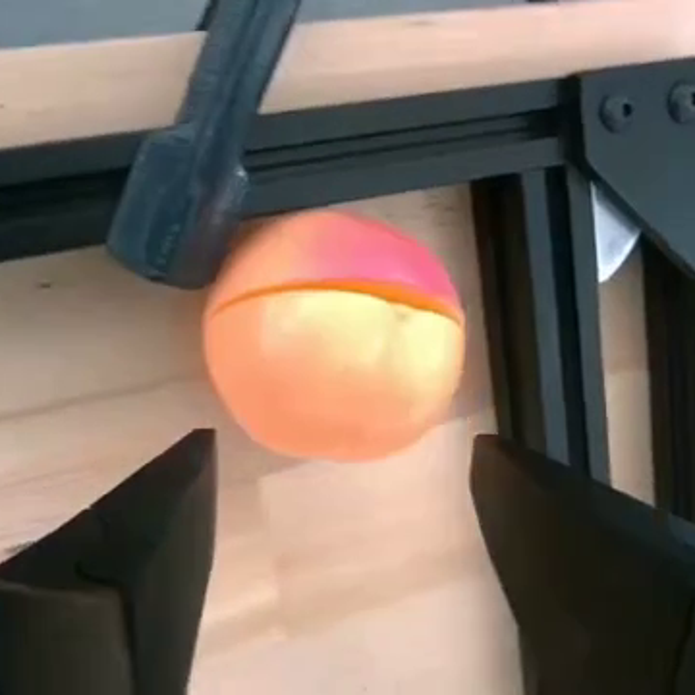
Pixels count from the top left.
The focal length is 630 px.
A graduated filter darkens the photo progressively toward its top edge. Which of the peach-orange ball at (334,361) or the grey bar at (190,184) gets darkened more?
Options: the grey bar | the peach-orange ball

the grey bar

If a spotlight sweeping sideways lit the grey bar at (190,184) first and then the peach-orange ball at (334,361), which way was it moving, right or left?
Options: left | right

right

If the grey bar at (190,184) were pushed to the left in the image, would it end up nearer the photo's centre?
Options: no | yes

no

